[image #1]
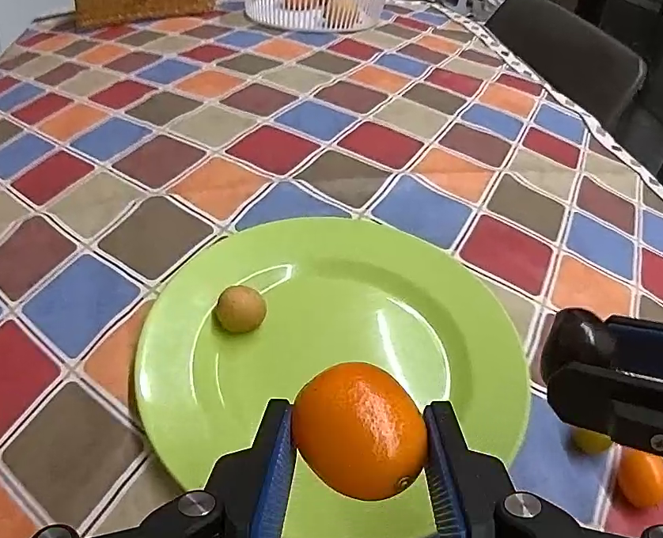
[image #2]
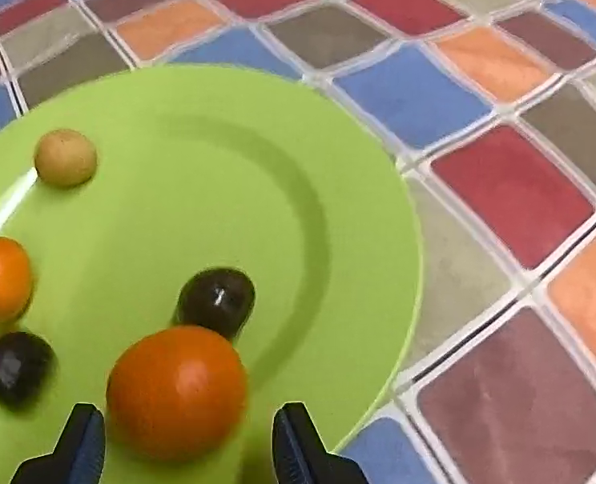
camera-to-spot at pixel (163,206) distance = 21 centimeters
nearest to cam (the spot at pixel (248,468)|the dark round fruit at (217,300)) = the spot at pixel (248,468)
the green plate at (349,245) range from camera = 18 centimeters
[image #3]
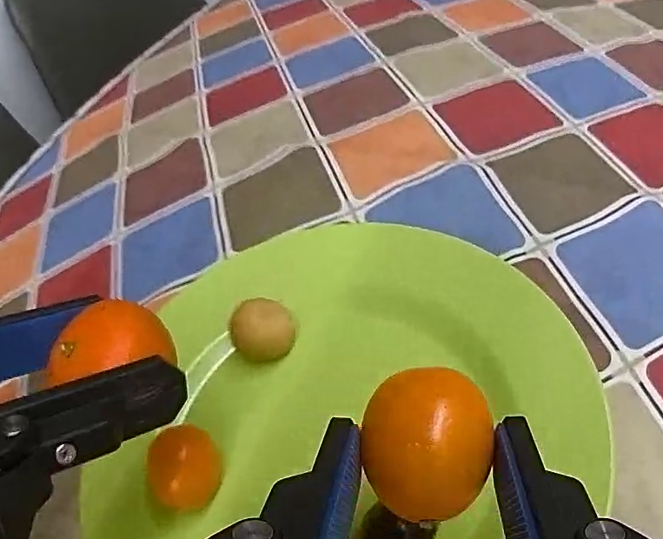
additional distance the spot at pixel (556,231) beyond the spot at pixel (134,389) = 13 centimeters
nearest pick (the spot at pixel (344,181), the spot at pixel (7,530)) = the spot at pixel (7,530)
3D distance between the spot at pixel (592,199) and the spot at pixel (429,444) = 21 centimeters
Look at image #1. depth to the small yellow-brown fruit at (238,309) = 27 centimeters
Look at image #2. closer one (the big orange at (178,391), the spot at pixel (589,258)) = the big orange at (178,391)
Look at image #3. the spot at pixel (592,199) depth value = 26 centimeters
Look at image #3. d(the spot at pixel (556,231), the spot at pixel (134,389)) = 21 centimeters
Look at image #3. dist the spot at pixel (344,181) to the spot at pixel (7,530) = 27 centimeters
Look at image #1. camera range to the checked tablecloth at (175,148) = 43 centimeters
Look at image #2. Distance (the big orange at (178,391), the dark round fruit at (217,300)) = 5 centimeters
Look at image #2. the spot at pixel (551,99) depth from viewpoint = 26 centimeters
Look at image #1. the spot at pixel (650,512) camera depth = 22 centimeters
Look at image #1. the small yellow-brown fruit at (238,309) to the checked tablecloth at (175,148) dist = 23 centimeters
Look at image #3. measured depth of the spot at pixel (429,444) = 11 centimeters
